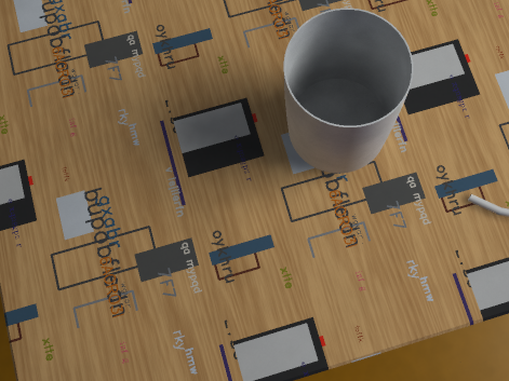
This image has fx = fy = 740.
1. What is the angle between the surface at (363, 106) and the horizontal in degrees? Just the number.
0
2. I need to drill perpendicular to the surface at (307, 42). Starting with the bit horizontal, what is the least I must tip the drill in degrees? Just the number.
1
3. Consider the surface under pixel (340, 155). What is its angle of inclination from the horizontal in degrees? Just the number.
89
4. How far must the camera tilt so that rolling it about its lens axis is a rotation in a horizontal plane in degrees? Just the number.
15
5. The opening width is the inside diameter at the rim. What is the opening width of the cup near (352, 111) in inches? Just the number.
3.0
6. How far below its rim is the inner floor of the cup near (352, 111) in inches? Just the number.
4.0
